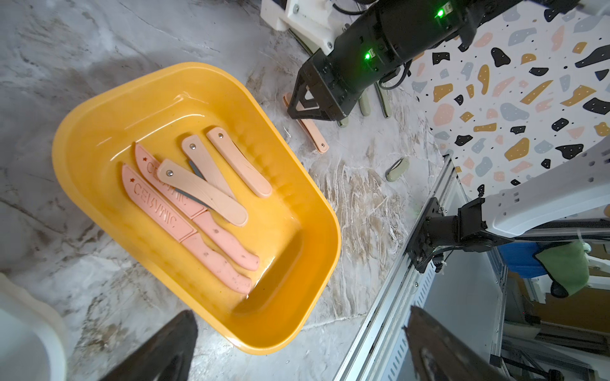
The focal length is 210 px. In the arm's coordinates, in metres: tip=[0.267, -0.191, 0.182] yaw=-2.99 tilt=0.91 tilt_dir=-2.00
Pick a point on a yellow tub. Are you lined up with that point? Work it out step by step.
Yellow tub: pixel (170, 105)
Going straight down, the gripper lands at: (210, 283)
Error right in the picture ≈ -0.060 m
Error up in the picture ≈ 0.161 m
Picture right, in the arm's axes = (cos(yaw), sin(yaw)) = (cos(-2.99), sin(-2.99)) = (-0.989, -0.151)
Picture up, in the arm's axes = (-sin(yaw), cos(yaw)) = (0.151, -0.989)
Move = error right × picture right + error up × picture up = -0.060 × (-0.989, -0.151) + 0.161 × (0.151, -0.989) = (0.084, -0.150) m
Target = tip + move = (0.267, -0.191) + (0.084, -0.150) = (0.351, -0.341) m
Distance to move = √(0.084² + (-0.150)²) = 0.172 m
Lined up (within 0.02 m)? 0.172 ≥ 0.02, so no
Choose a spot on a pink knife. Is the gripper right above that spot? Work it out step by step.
Pink knife: pixel (145, 196)
Going straight down, the gripper lands at: (210, 283)
Error right in the picture ≈ -0.068 m
Error up in the picture ≈ 0.077 m
Picture right, in the arm's axes = (cos(yaw), sin(yaw)) = (cos(-2.99), sin(-2.99)) = (-0.989, -0.151)
Picture up, in the arm's axes = (-sin(yaw), cos(yaw)) = (0.151, -0.989)
Move = error right × picture right + error up × picture up = -0.068 × (-0.989, -0.151) + 0.077 × (0.151, -0.989) = (0.079, -0.066) m
Target = tip + move = (0.267, -0.191) + (0.079, -0.066) = (0.346, -0.257) m
Distance to move = √(0.079² + (-0.066)²) = 0.103 m
Lined up (within 0.02 m)? 0.103 ≥ 0.02, so no
